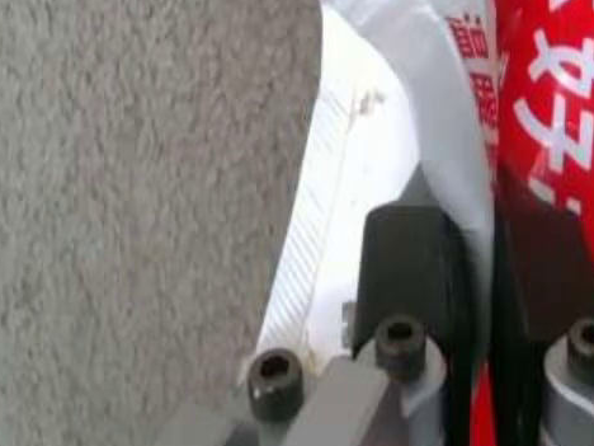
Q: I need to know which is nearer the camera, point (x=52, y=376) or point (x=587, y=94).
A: point (x=587, y=94)
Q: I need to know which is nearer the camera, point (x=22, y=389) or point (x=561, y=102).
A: point (x=561, y=102)
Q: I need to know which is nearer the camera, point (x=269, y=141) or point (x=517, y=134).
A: point (x=517, y=134)
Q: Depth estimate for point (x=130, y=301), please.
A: approximately 188 millimetres
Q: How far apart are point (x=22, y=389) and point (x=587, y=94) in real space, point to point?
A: approximately 176 millimetres
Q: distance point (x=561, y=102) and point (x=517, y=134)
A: approximately 10 millimetres
